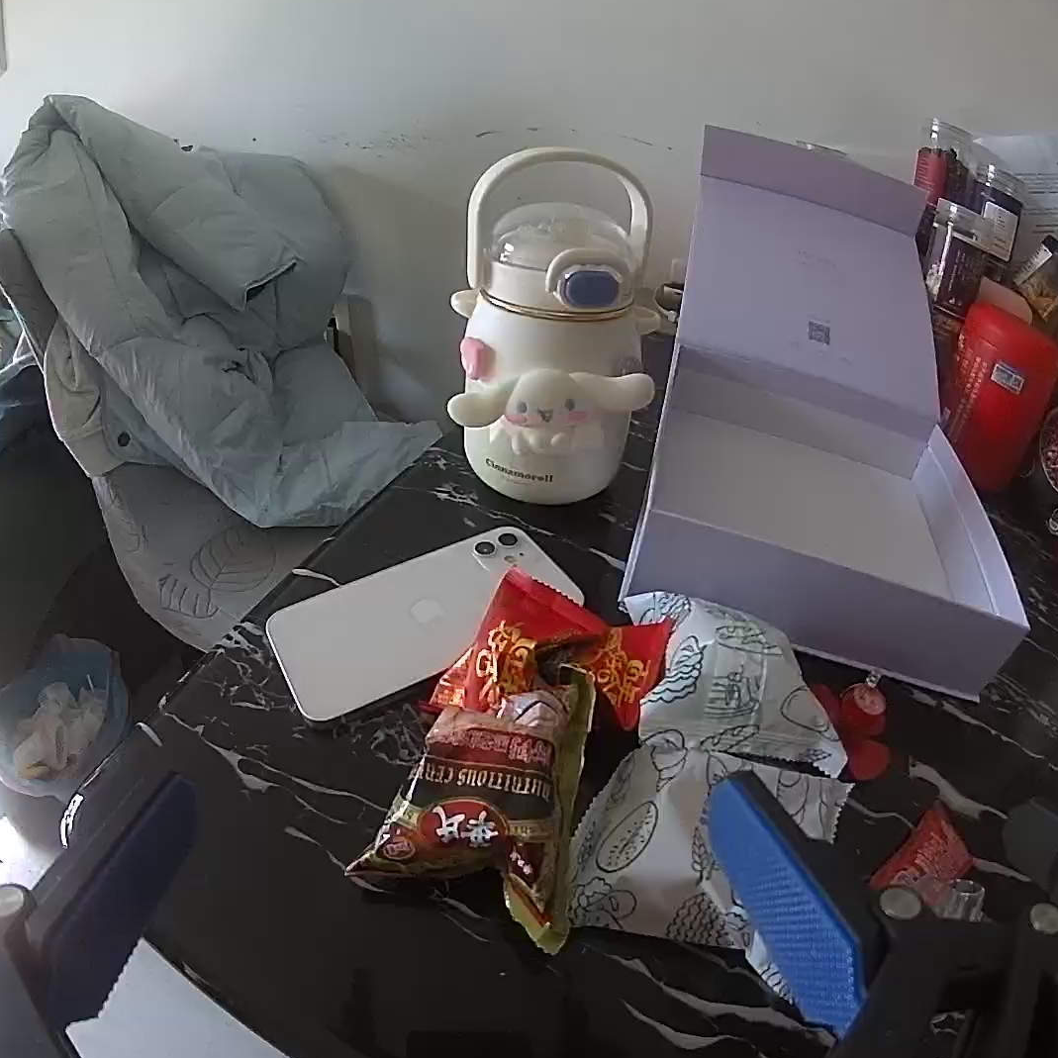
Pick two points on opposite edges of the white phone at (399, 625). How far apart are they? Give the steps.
Actual size ~ 14.6 cm
Edge pixels: (284, 674), (553, 561)
Apparent size = sqrt((553 - 284)**2 + (674 - 561)**2) = 292 px
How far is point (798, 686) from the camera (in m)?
0.196
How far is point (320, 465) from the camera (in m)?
0.775
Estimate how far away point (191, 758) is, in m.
0.242
